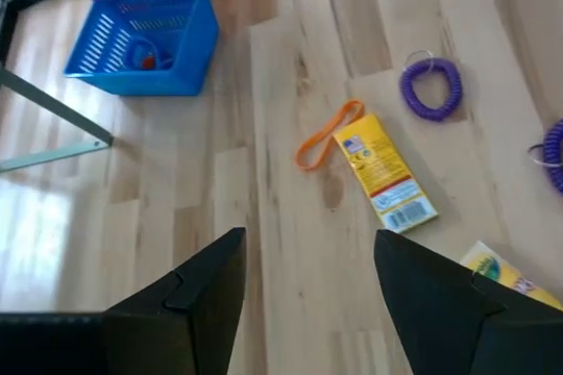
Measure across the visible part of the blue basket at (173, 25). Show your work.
Real size ≈ 15.7 cm
Edges: (74, 47), (214, 47)
Size in the image = 214 - 74 = 140 px
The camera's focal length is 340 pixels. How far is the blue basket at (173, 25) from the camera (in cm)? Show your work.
Distance = focal length × real size / size in the image = 340 × 15.7 / 140 = 38.1 cm
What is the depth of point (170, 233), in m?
0.32
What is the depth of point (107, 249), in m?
0.34
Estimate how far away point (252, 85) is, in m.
0.34
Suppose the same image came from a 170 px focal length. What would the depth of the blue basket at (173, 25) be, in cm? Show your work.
Distance = focal length × real size / size in the image = 170 × 15.7 / 140 = 19.1 cm
